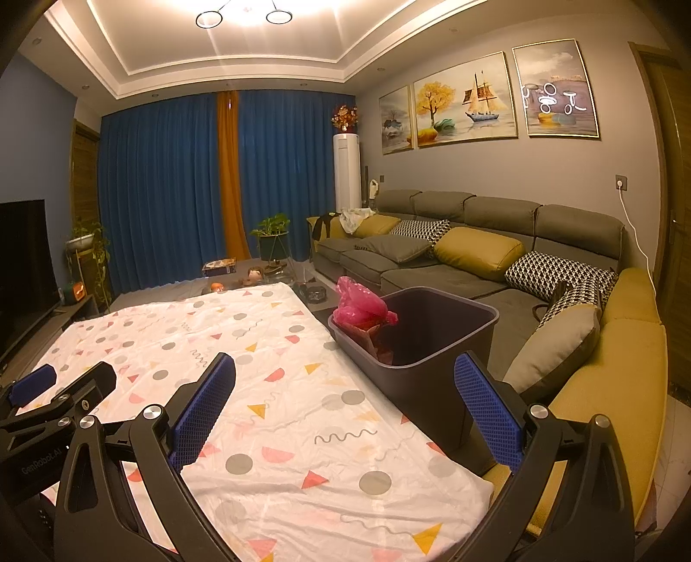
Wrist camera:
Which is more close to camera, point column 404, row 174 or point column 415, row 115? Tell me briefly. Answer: Point column 415, row 115 is closer to the camera.
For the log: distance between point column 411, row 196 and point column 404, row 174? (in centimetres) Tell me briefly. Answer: Straight line: 44 cm.
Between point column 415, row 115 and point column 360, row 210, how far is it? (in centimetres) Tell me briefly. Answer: approx 125 cm
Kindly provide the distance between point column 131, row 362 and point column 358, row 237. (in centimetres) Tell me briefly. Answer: Roughly 249 cm in a straight line.
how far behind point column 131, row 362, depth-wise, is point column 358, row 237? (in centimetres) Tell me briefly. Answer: Around 234 cm, I think.
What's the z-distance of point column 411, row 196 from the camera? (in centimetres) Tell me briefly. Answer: The depth is 253 cm.
